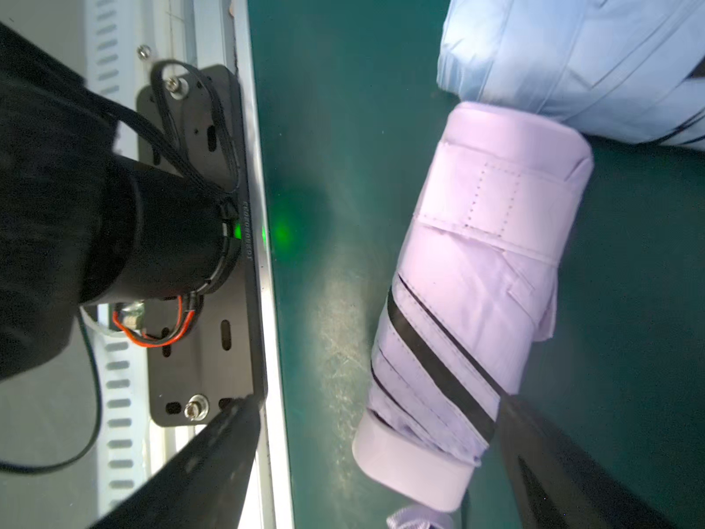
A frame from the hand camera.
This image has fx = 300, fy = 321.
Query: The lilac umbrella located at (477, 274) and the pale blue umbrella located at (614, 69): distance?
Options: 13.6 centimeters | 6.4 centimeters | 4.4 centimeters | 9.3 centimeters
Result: 9.3 centimeters
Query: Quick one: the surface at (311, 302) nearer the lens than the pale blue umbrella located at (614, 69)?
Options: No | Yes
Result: No
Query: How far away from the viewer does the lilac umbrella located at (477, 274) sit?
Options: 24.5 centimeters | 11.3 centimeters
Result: 11.3 centimeters
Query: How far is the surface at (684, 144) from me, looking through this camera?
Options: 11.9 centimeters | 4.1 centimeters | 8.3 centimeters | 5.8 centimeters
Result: 11.9 centimeters
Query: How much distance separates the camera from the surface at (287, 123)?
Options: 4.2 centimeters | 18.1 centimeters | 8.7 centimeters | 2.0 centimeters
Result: 18.1 centimeters
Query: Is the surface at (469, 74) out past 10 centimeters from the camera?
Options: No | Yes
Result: Yes
